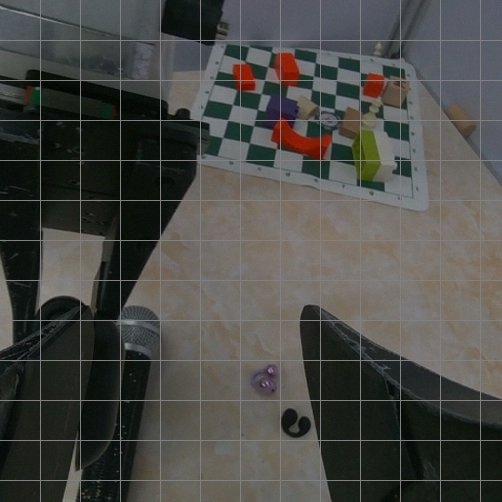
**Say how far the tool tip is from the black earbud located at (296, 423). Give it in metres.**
0.306

